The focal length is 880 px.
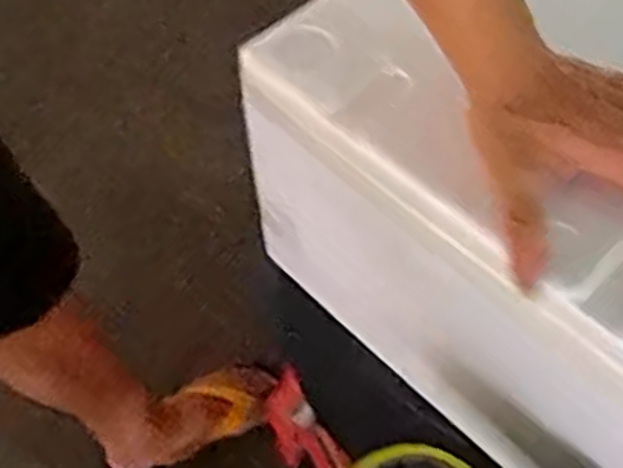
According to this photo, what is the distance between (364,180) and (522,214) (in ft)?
0.34

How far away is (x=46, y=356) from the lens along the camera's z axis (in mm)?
1012

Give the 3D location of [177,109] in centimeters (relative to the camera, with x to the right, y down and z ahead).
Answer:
(-26.8, -25.2, 178.8)

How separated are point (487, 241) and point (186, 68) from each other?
4.779 ft

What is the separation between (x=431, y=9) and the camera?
42.1 cm

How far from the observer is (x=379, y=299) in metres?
0.59

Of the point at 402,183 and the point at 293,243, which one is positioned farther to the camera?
the point at 293,243

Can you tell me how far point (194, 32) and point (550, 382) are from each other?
1493mm

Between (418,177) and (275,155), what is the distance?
13.4cm

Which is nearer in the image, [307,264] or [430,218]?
[430,218]

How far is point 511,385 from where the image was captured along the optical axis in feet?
1.70

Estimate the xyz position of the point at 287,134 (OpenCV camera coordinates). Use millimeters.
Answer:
(-14, -61, 536)

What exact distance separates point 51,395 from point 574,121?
75.8cm

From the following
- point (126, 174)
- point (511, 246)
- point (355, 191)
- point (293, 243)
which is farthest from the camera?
point (126, 174)

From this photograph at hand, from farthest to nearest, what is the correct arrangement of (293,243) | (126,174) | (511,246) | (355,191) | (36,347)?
(126,174)
(36,347)
(293,243)
(355,191)
(511,246)

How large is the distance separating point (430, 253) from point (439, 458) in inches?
4.65

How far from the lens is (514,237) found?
0.43m

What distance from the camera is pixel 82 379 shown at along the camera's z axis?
1042 millimetres

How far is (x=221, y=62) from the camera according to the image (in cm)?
182.7

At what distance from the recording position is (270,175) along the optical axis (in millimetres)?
603

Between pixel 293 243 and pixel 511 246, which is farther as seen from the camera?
pixel 293 243

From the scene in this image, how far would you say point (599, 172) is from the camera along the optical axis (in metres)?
0.44

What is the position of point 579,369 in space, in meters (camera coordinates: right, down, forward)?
(0.138, 0.069, 0.452)
